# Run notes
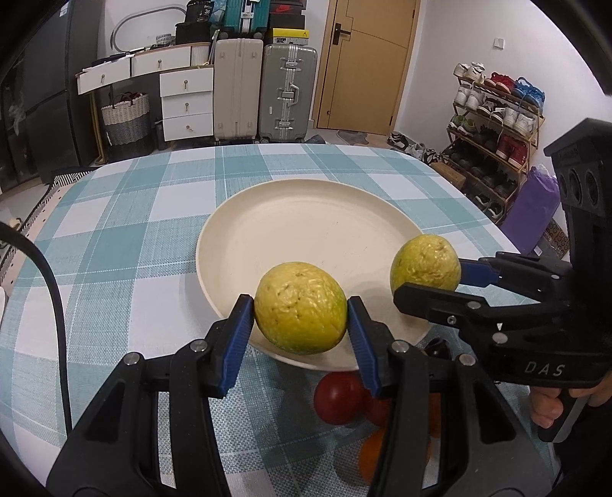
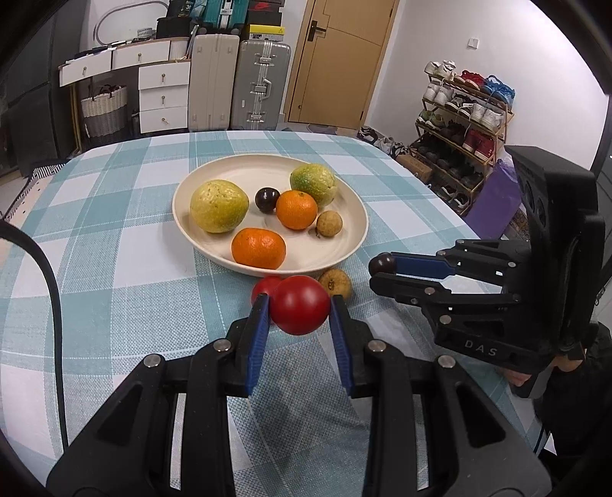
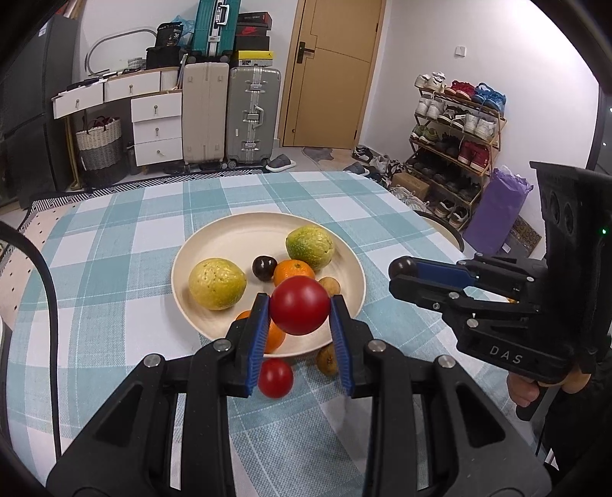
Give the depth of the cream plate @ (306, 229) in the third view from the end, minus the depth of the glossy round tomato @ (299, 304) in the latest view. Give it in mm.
140 mm
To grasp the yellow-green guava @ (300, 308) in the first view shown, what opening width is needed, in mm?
47 mm
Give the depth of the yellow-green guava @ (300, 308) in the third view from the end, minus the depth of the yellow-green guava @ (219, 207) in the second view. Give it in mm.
-100 mm
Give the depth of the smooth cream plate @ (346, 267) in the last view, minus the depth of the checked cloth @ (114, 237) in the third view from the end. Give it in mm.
91 mm
